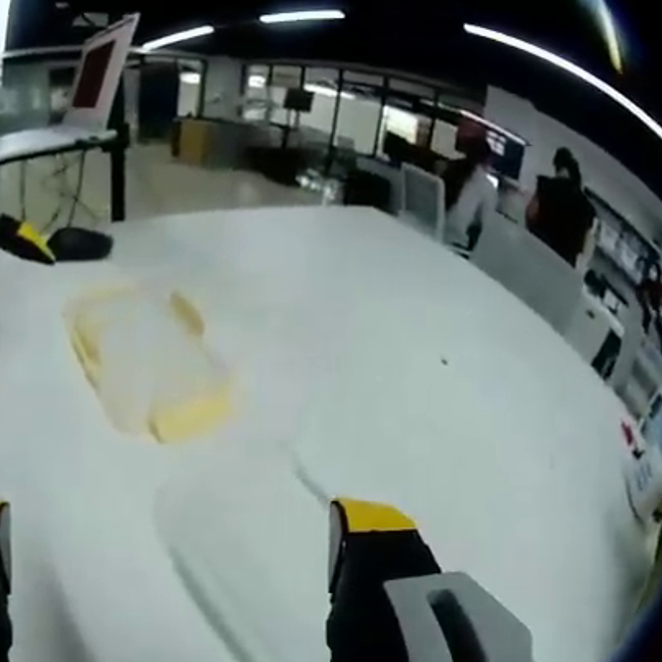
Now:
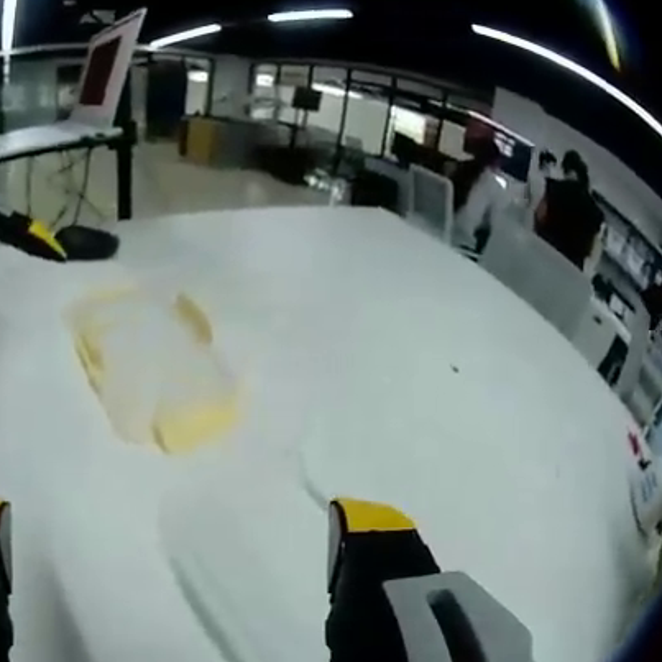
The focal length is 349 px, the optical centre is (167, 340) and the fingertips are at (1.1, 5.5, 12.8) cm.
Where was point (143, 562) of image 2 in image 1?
[142, 558]
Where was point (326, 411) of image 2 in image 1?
[318, 405]
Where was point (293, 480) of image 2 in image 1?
[286, 468]
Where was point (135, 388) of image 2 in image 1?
[130, 382]
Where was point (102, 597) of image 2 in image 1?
[102, 586]
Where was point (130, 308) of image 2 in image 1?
[125, 306]
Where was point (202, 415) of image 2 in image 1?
[196, 407]
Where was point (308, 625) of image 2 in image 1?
[306, 615]
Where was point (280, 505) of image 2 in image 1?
[274, 494]
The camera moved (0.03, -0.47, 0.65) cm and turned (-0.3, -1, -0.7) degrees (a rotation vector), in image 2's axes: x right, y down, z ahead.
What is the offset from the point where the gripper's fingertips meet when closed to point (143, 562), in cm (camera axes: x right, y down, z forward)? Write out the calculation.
Same point in image 1: (142, 558)
Lens distortion: too large to triangulate
Depth ≈ 17.1 cm
Right of the camera ≈ -1.4 cm
Down from the camera ≈ 12.8 cm
Offset = (right, down, depth) − fingertips = (-1.4, 12.8, 17.1) − (1.1, 5.5, 12.8) = (-2.5, 7.3, 4.3) cm
Between the fingers? no
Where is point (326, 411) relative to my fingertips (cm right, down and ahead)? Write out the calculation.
Same point in image 1: (318, 405)
Lens distortion: too large to triangulate
Depth ≈ 26.5 cm
Right of the camera ≈ 13.2 cm
Down from the camera ≈ 5.9 cm
Offset = (right, down, depth) − fingertips = (13.2, 5.9, 26.5) − (1.1, 5.5, 12.8) = (12.1, 0.4, 13.7) cm
Between the fingers? no
